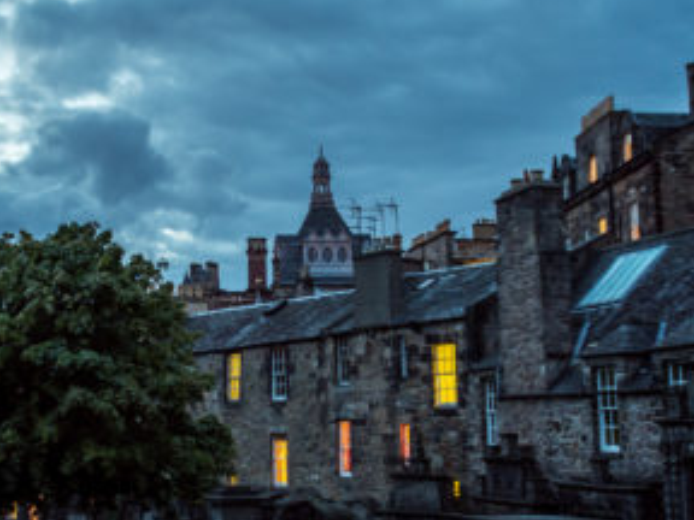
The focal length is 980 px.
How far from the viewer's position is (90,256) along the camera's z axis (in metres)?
19.3

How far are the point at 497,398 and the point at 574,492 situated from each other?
4.80m

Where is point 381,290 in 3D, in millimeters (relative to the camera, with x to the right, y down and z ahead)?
(1116, 1011, 32904)

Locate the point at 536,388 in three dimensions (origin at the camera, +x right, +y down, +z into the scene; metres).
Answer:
(4.96, 3.43, 26.71)

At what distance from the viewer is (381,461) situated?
31822 millimetres

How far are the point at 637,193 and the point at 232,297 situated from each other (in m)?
42.9

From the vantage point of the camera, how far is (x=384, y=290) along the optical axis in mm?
32818

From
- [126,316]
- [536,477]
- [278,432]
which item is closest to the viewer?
[126,316]

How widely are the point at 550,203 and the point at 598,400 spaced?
5754mm

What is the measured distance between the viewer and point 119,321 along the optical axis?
18835 mm

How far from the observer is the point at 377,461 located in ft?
105

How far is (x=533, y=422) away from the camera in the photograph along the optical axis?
26.7 meters

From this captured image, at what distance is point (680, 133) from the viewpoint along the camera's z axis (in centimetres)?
3318

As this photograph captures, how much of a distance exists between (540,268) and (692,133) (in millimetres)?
9305

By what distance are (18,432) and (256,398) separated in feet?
67.8

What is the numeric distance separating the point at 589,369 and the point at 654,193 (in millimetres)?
10035

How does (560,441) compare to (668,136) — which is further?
(668,136)

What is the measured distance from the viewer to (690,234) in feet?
89.0

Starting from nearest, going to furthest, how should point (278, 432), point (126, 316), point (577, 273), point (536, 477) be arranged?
point (126, 316)
point (536, 477)
point (577, 273)
point (278, 432)

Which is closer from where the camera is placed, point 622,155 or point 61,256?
point 61,256

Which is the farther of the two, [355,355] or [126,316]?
[355,355]

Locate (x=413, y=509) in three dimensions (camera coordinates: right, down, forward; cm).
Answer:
(188, 720, 2859)

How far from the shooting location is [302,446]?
117ft
